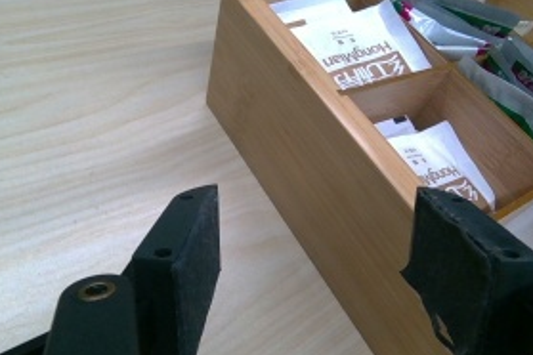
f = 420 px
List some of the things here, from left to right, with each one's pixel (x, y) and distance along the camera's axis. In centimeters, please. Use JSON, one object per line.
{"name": "white paper packet", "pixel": [371, 44], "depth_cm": 20.0}
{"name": "white paper packet", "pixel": [402, 125], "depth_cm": 19.8}
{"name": "white paper packet", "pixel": [436, 155], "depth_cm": 19.2}

